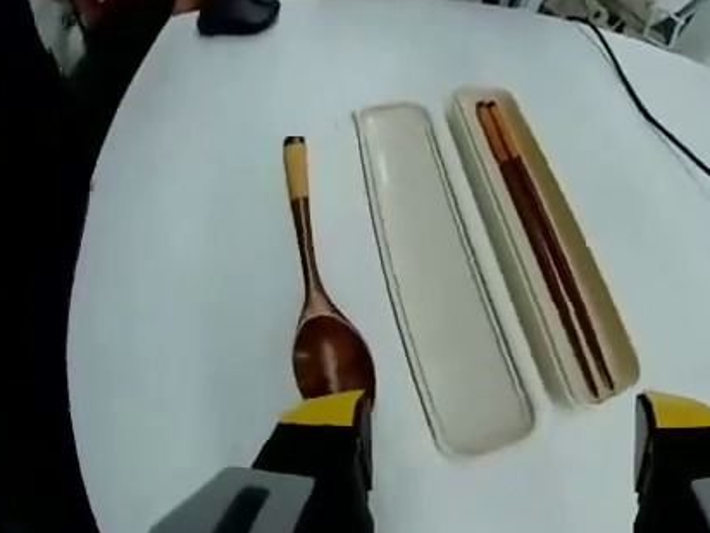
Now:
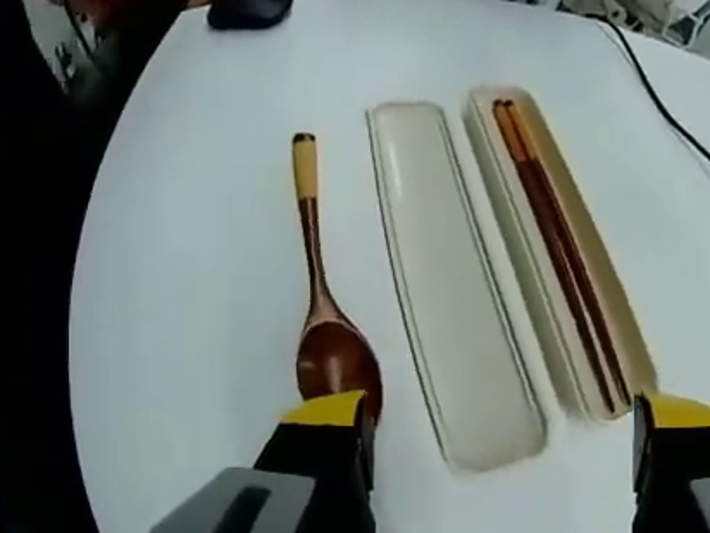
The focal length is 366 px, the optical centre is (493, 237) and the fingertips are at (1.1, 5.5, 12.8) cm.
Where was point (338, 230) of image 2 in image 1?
[329, 229]
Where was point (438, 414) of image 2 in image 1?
[429, 402]
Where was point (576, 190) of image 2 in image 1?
[558, 189]
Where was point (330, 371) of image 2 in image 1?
[325, 363]
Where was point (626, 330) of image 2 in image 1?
[609, 323]
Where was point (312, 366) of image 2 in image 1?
[308, 357]
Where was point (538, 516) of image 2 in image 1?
[529, 499]
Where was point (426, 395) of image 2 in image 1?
[417, 384]
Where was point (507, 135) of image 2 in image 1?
[490, 135]
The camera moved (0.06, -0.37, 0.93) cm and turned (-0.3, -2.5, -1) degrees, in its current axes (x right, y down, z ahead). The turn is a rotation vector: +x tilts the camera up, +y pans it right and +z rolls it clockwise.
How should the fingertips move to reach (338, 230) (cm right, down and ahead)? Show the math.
Match in image 1: (329, 229)
Lens distortion: too large to triangulate
Depth by eye ≈ 19.3 cm
Right of the camera ≈ -8.8 cm
Down from the camera ≈ -0.4 cm
From the fingertips = (right, down, depth) - fingertips = (-8.8, -0.4, 19.3) - (1.1, 5.5, 12.8) = (-9.9, -5.9, 6.5) cm
Between the fingers? no
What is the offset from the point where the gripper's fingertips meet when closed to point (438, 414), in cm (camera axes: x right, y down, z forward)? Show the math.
Match in image 1: (429, 402)
Lens distortion: too large to triangulate
Depth by eye ≈ 16.2 cm
Right of the camera ≈ -2.7 cm
Down from the camera ≈ 8.6 cm
From the fingertips = (right, down, depth) - fingertips = (-2.7, 8.6, 16.2) - (1.1, 5.5, 12.8) = (-3.8, 3.1, 3.4) cm
Between the fingers? no
